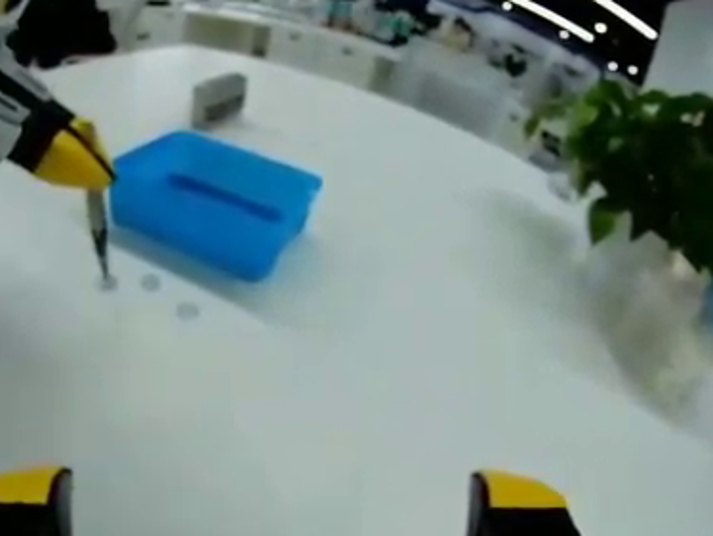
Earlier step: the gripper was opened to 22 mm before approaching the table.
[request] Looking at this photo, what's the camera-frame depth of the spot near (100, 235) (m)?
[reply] Roughly 0.225 m from the viewpoint.
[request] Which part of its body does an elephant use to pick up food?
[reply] Its trunk
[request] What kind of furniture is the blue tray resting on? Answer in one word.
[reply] Table
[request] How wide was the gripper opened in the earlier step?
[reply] 22 mm
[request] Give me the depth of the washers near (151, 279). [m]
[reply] I'd say 0.275 m.
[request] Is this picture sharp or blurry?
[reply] The picture is rather blurry, with soft edges and little fine detail.
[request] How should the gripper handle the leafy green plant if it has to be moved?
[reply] Hold it gently by its base rather than by the leaves, and keep it upright.
